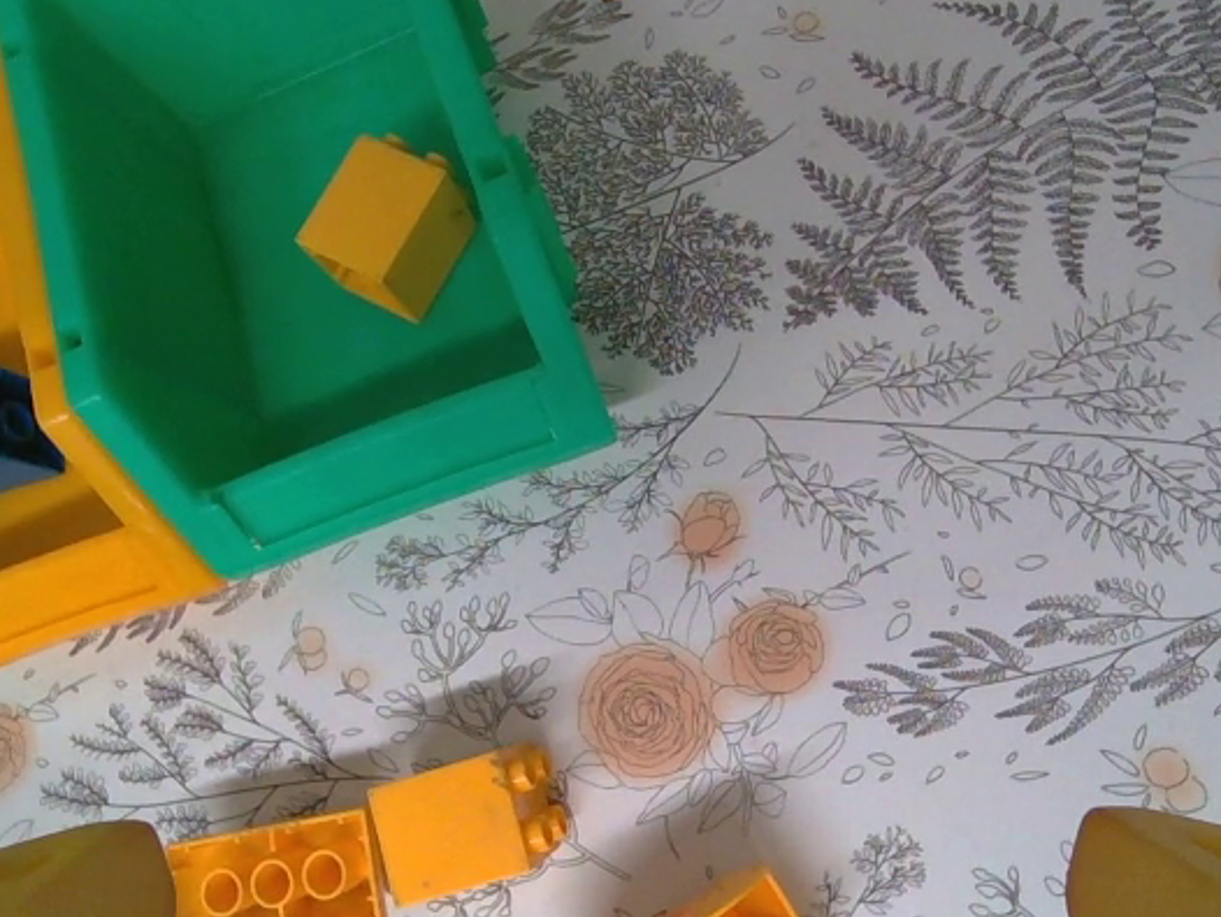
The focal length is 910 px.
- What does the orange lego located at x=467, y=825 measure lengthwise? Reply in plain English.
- Probably 4.6 cm.
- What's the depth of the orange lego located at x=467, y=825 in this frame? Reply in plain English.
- 23.4 cm, roughly.
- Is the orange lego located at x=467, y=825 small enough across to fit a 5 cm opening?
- Yes
